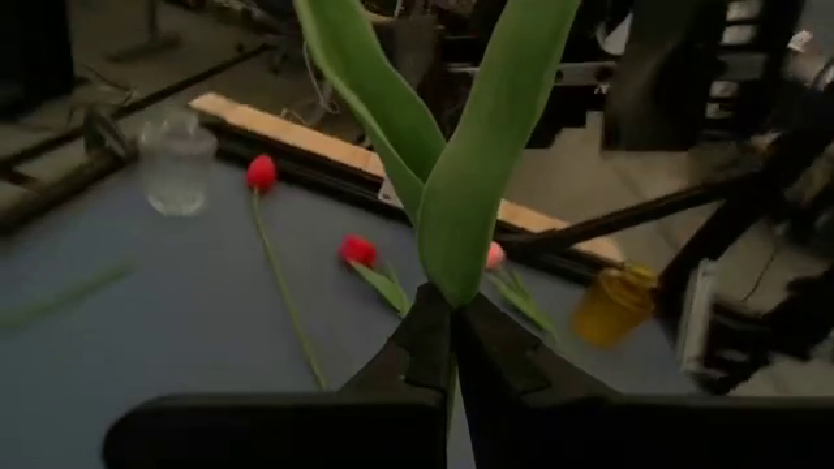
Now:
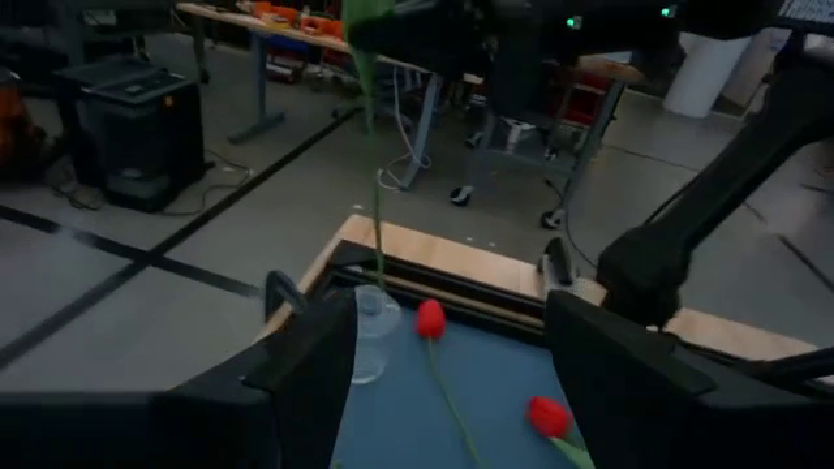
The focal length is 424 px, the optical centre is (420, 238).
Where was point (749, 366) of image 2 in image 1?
[544, 233]
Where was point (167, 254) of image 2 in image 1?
[18, 169]
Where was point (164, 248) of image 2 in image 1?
[15, 161]
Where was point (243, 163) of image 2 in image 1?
[124, 84]
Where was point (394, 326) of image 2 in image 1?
[206, 150]
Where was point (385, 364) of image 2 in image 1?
[202, 200]
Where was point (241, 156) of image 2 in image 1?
[122, 76]
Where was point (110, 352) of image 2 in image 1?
out of view
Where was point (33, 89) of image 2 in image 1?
out of view
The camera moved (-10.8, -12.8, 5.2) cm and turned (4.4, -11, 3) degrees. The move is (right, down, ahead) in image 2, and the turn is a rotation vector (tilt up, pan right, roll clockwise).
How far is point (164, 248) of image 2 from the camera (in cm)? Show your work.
Match in image 1: (15, 161)
Lens distortion: small
Corrected for the turn = (15, 161) rotated by (-4.4, 11, -3) degrees = (148, 219)
Shift in y = 219 − 248 = -29 px
Pixels from centre = 219 − 238 = -19 px
Depth = (focal length × move down − pixels from centre × move ahead) / shift = (424 × (-12.8) − (-19) × 5.2) / (-29) = (-5427.2 − (-98.8)) / (-29) = -5328.4 / (-29) = 183.7 cm
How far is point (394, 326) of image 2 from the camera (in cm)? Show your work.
Match in image 1: (206, 150)
Lens distortion: small
Corrected for the turn = (206, 150) rotated by (-4.4, 11, -3) degrees = (299, 197)
Shift in y = 197 − 326 = -129 px
Pixels from centre = 197 − 238 = -41 px
Depth = (focal length × move down − pixels from centre × move ahead) / shift = (424 × (-12.8) − (-41) × 5.2) / (-129) = (-5427.2 − (-213.2)) / (-129) = -5214 / (-129) = 40.4 cm
